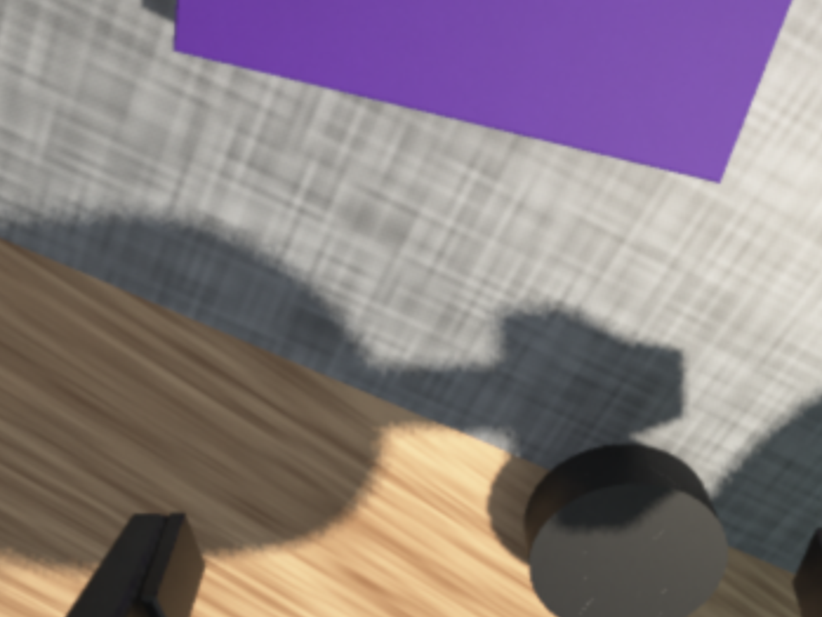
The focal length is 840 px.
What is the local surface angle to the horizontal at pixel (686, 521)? about 0°
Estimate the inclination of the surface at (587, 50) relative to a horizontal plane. about 0°
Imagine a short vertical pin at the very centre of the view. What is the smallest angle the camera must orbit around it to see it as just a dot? about 25°
